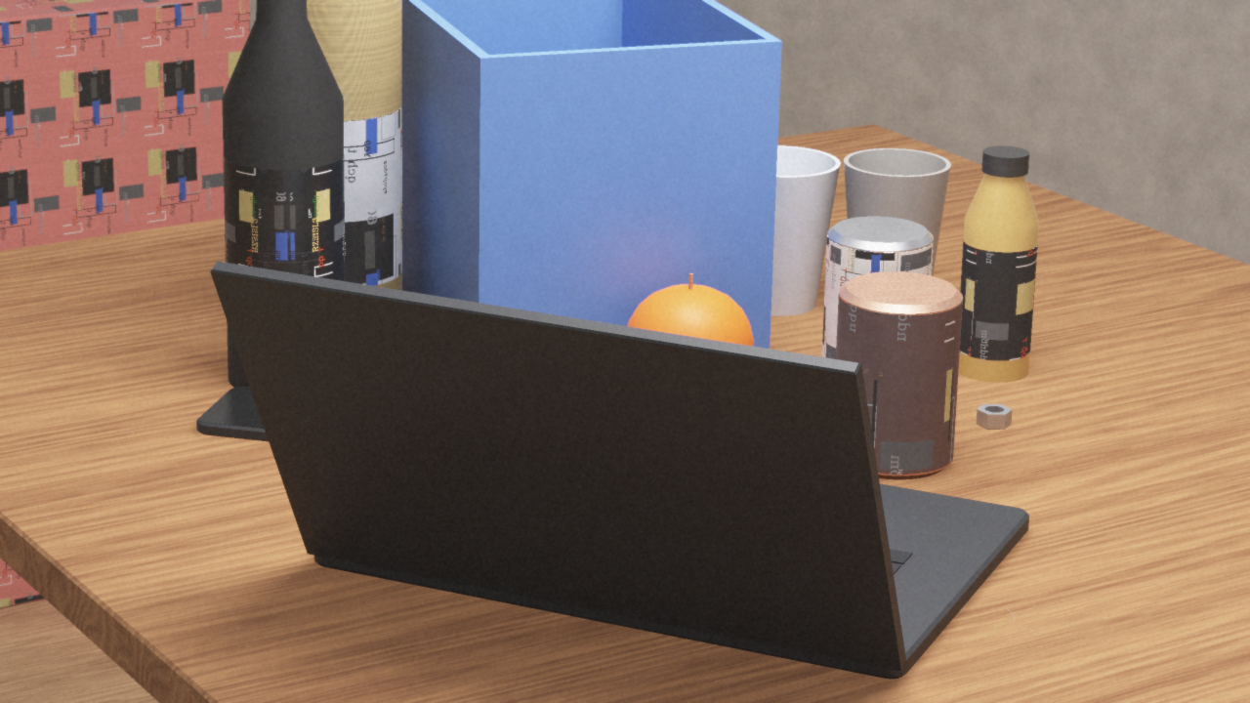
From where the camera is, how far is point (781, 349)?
6.753 feet

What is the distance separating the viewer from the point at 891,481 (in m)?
1.828

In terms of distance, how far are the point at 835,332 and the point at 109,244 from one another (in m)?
0.622

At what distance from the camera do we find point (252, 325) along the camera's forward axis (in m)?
1.559

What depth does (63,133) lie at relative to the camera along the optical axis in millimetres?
3615

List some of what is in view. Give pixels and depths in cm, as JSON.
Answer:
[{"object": "nut", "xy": [993, 416], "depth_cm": 191.5}, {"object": "can", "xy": [904, 365], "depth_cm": 180.4}]

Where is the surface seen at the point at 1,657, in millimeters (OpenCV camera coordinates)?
(-739, 363, 3622)

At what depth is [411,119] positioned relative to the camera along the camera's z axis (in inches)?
81.23

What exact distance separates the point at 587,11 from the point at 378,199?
10.94 inches

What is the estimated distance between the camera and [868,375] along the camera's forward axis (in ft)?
5.944

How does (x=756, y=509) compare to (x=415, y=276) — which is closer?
(x=756, y=509)

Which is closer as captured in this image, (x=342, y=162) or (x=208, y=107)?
(x=342, y=162)

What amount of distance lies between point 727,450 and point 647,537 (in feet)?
0.309

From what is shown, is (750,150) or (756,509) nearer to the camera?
(756,509)

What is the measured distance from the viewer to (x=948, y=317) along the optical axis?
1.806 meters

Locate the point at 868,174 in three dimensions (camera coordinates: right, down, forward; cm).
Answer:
(16.5, -12.0, 207.1)

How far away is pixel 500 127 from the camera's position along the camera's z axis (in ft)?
6.261

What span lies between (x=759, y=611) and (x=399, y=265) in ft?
1.887
